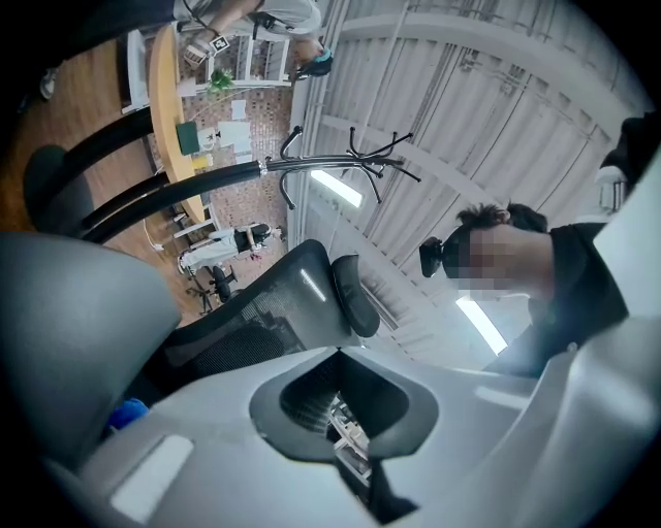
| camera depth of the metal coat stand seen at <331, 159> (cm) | 45 |
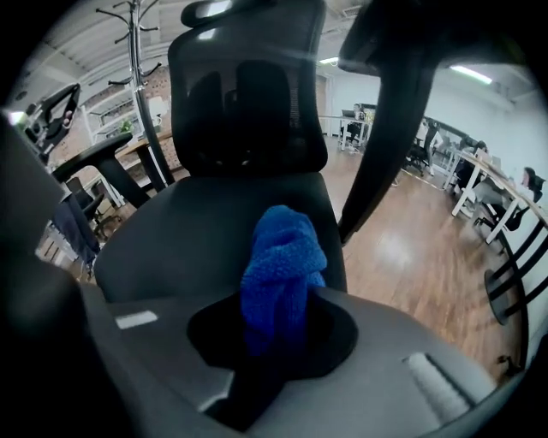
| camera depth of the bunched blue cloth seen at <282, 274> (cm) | 7 |
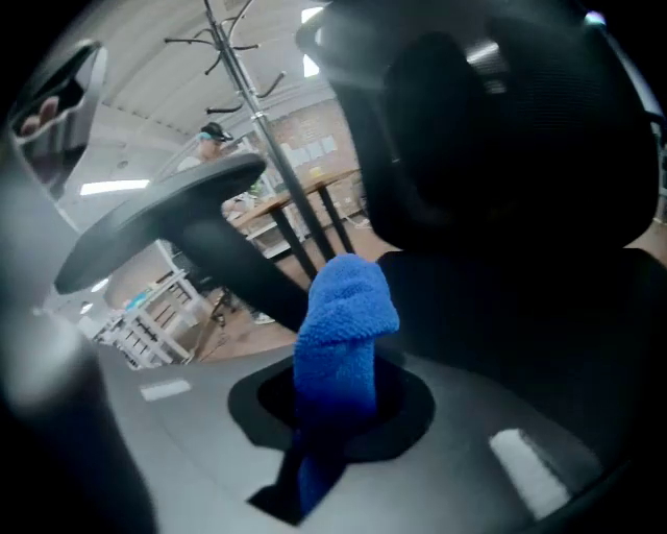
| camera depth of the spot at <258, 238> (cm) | 280 |
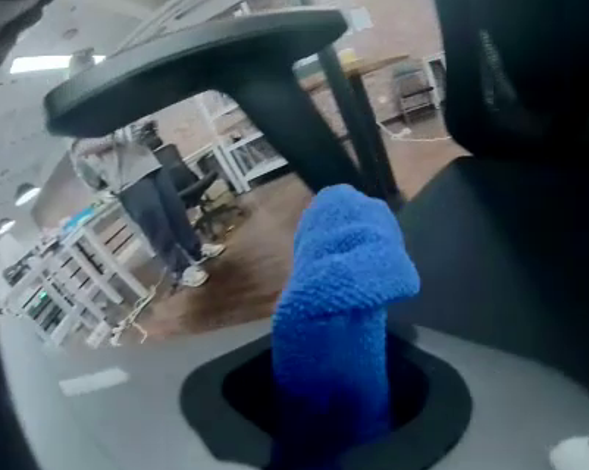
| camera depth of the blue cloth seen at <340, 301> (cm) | 7 |
